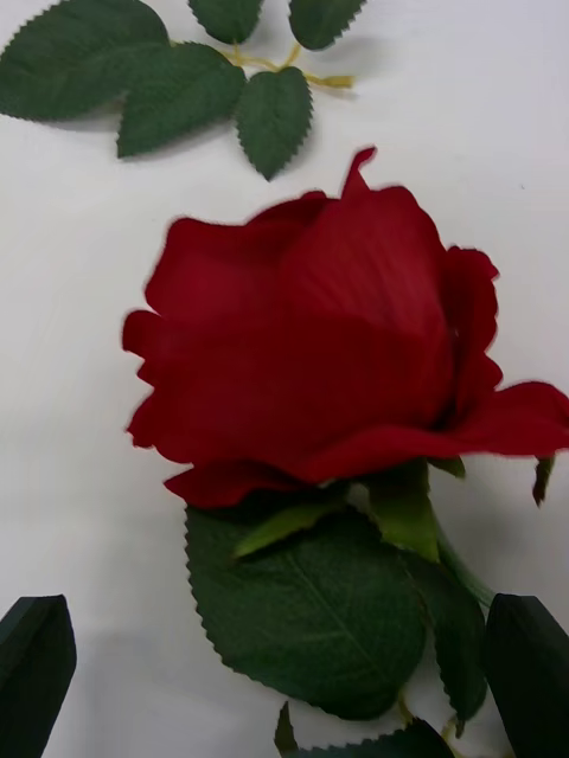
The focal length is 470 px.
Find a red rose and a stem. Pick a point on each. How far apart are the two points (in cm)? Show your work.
Red rose: at (313, 338), depth ~ 7.8 cm
Stem: at (449, 557), depth ~ 11.7 cm
Difference in the image plane ~ 6.4 cm
Depth difference = 11.7 - 7.8 = 3.9 cm
Total distance = sqrt(difference in the image plane**2 + depth difference**2) = sqrt(6.4**2 + 3.9**2) = 7.5 cm
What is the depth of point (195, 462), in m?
0.106
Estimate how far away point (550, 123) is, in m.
0.181
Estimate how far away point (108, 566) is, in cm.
12.4
